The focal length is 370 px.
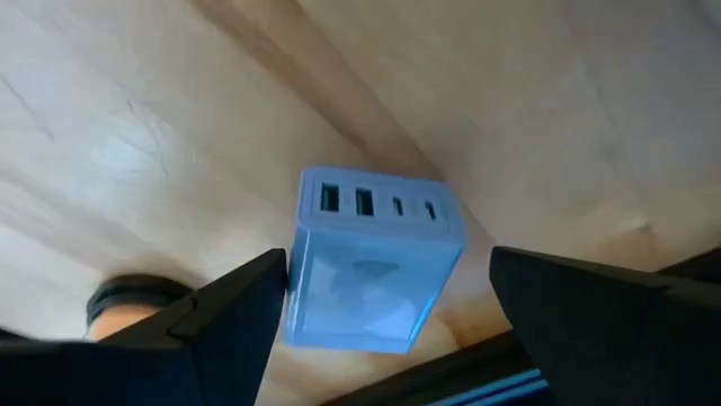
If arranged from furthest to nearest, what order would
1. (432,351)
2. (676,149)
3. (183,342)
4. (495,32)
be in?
(432,351)
(676,149)
(495,32)
(183,342)

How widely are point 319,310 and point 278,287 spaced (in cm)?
1.4

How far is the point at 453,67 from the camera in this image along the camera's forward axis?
0.089 meters

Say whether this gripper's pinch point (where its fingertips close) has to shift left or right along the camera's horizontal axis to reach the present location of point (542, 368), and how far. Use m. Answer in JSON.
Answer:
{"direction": "right", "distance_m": 0.032}

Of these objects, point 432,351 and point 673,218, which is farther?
point 432,351

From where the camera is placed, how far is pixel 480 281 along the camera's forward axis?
0.144 metres

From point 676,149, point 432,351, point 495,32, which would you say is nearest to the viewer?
point 495,32

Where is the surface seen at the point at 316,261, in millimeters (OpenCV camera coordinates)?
(-11, 14, 90)

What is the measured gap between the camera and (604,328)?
64 mm

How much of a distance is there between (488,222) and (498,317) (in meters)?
0.061

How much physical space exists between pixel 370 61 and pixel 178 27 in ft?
0.143

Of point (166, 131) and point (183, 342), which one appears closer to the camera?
point (183, 342)

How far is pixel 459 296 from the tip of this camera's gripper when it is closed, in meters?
0.054

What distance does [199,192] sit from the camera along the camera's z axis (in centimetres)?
11.1

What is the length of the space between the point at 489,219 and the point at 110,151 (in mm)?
116

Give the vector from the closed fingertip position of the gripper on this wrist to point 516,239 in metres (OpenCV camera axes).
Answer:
(0.045, -0.005, 0.020)

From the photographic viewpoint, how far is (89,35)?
0.268ft

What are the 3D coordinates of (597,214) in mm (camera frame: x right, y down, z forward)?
(80, 4, 122)

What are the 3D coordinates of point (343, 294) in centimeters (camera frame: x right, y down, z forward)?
(-0.5, 2.5, 9.9)

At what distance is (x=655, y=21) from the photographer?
83 mm

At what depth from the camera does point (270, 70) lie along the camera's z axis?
3.46 inches

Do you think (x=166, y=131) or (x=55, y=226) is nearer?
(x=166, y=131)

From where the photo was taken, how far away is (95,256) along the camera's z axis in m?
0.128

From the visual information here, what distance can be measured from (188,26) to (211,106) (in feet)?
0.063

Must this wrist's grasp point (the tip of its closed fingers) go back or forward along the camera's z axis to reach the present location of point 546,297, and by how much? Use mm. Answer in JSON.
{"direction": "back", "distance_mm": 29}

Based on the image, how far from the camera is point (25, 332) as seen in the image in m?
0.158

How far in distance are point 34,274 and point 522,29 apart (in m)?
0.178
